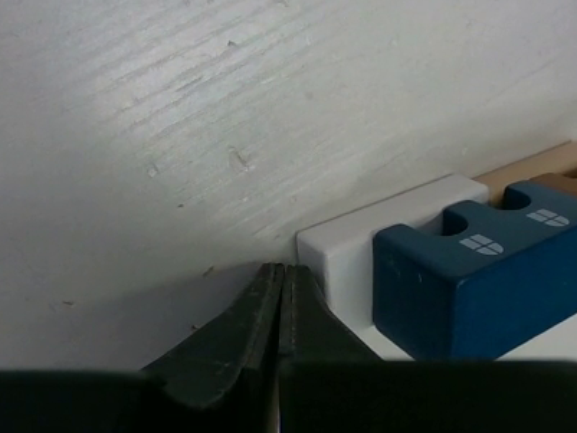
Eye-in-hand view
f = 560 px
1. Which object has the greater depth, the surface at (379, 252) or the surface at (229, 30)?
the surface at (379, 252)
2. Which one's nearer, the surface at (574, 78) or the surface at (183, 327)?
the surface at (183, 327)
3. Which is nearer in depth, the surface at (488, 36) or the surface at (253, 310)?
the surface at (253, 310)
